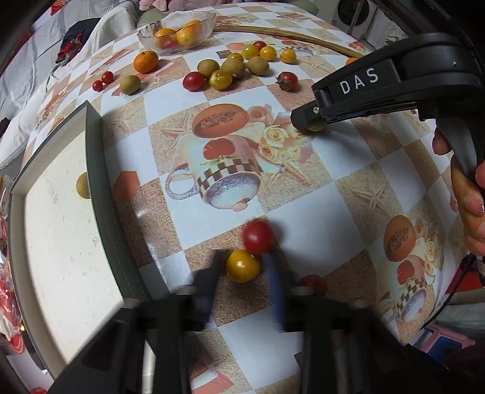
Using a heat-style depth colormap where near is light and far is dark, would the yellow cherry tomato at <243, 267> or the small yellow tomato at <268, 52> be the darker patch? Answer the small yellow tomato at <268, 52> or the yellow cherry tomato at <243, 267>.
the small yellow tomato
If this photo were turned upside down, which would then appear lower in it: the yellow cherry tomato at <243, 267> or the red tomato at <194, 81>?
the red tomato
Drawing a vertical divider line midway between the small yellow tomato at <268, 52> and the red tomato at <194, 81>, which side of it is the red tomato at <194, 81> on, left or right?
left
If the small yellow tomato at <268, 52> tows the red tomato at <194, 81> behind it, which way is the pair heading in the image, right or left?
right
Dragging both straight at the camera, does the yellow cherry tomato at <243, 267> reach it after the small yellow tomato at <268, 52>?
no
